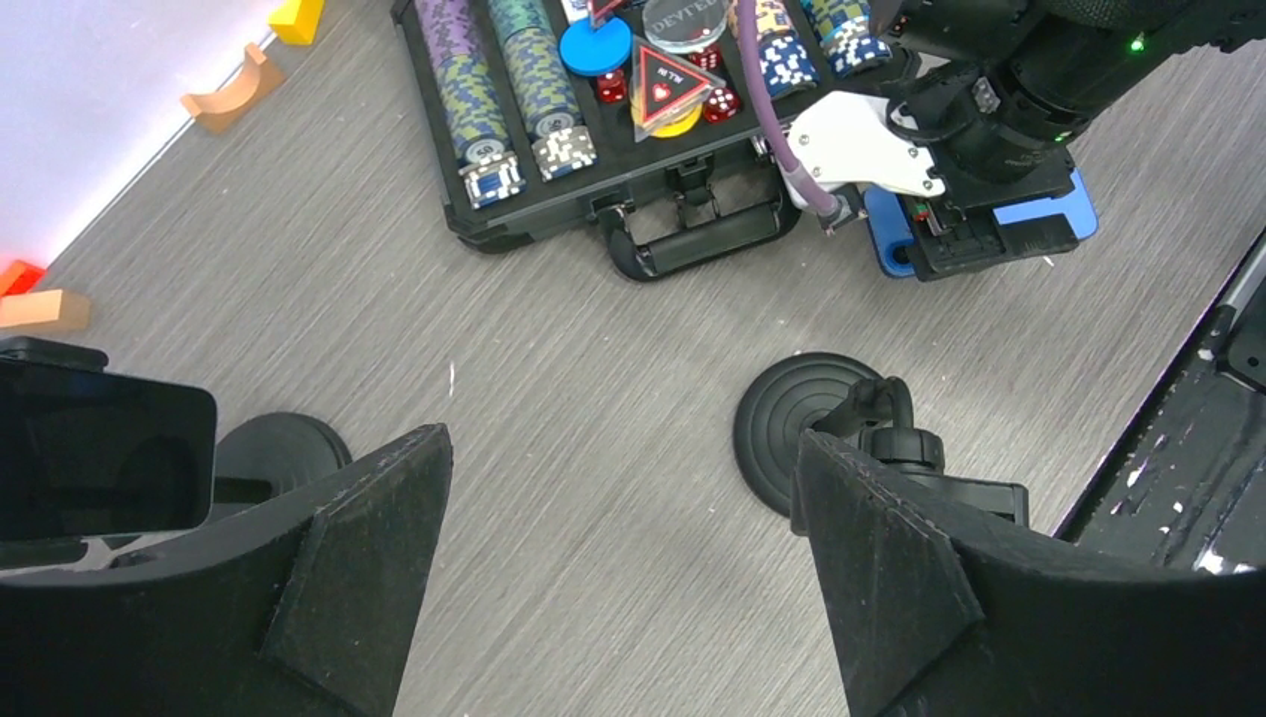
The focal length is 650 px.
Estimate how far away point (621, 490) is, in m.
0.432
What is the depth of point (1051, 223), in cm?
35.2
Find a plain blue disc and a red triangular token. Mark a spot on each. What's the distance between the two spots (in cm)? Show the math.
Plain blue disc: pixel (594, 51), depth ≈ 44.1 cm
Red triangular token: pixel (671, 78), depth ≈ 43.6 cm
Difference across the image ≈ 5.6 cm
Depth difference = 44.1 - 43.6 = 0.5 cm
Distance = √(difference across the image² + depth difference²) = √(5.6² + 0.5²) = 5.6 cm
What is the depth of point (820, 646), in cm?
39.9
